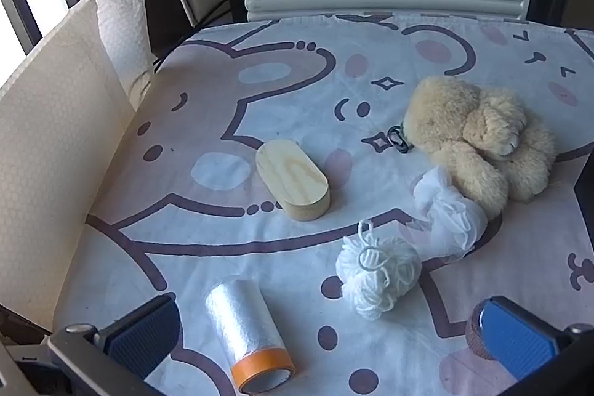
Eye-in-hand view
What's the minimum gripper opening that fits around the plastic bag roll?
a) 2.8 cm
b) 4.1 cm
b
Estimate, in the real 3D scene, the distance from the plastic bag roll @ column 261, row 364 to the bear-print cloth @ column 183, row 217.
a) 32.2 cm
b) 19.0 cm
b
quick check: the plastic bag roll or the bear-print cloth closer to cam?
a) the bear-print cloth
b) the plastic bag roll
b
